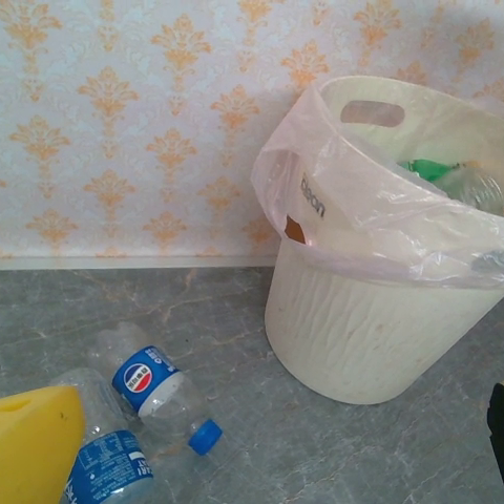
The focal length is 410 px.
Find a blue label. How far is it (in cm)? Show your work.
Location: (148, 366)
Endpoints: (127, 360), (155, 388)
Size in pixels = √((155 - 127)² + (388 - 360)²) = 40 px
Actual size ≈ 4.0 cm
Distance = focal length · actual size / size in pixels = 410 · 4.0 / 40 = 41.0 cm
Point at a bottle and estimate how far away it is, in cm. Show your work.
Location: (167, 401)
Endpoints: (103, 331), (209, 450)
Size in pixels = √((209 - 103)² + (450 - 331)²) = 159 px
Actual size ≈ 15.7 cm
Distance = focal length · actual size / size in pixels = 410 · 15.7 / 159 = 40.5 cm
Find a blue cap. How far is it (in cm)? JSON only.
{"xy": [209, 433], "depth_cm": 38.8}
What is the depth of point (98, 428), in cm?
34.7
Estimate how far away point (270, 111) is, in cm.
50.8
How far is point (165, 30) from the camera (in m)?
0.417
